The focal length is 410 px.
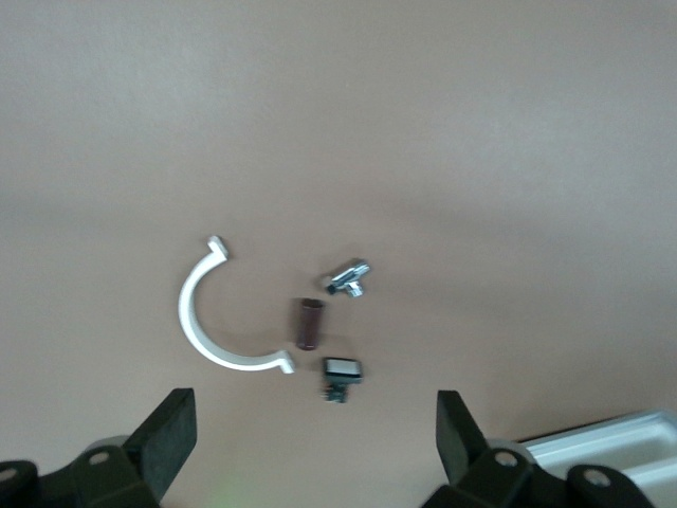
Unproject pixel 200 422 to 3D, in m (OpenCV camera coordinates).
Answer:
(-0.197, 0.229, 0.569)

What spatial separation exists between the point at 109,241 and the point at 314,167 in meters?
0.260

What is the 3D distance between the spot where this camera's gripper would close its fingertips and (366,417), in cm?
46.4

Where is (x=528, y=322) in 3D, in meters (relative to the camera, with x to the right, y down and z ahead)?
(0.263, 0.090, 0.576)

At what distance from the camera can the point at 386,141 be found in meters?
0.485

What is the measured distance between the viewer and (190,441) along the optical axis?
14.9cm

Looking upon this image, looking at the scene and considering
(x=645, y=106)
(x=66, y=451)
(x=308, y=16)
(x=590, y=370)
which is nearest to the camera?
(x=308, y=16)

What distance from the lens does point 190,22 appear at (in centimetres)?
42.9

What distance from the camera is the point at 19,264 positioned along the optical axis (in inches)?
19.00

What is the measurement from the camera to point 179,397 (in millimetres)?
139

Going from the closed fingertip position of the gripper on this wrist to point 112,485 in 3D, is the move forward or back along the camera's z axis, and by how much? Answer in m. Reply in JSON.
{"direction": "back", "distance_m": 0.070}

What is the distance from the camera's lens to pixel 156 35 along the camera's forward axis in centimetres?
42.9

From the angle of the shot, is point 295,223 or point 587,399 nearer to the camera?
point 295,223

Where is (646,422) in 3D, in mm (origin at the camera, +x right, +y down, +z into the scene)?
(473, 255, 631)

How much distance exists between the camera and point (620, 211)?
0.542 metres

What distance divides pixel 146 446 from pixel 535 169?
52.5 cm

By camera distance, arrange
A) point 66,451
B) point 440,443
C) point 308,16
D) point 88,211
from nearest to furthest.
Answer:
point 440,443
point 308,16
point 88,211
point 66,451

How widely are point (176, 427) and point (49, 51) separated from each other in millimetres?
469

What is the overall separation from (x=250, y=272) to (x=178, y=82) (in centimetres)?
23.0

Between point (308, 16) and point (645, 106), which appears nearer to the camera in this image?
point (308, 16)

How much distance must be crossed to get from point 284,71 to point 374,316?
0.320 m

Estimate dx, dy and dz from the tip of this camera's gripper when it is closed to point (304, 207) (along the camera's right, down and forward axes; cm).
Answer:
(-3.5, -12.3, 33.3)

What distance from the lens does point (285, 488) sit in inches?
24.28

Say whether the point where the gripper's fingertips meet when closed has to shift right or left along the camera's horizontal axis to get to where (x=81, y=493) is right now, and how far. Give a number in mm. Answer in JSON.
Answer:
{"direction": "left", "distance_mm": 50}

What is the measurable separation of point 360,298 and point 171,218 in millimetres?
253

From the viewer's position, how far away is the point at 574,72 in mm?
484
